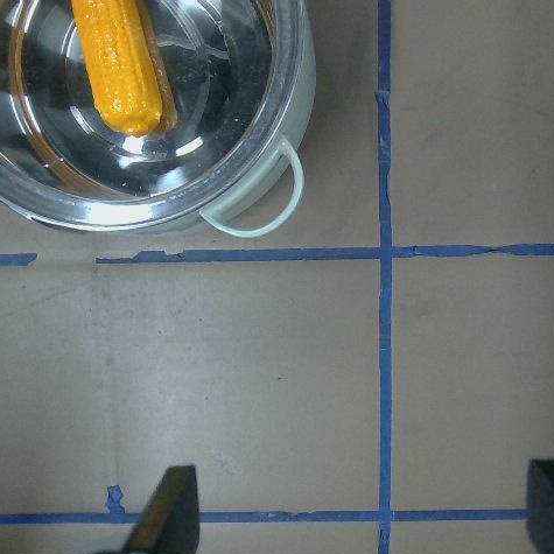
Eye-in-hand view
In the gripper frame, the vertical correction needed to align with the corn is 0.156 metres up.
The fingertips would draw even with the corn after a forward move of 0.224 metres.
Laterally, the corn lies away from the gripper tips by 0.141 metres left.
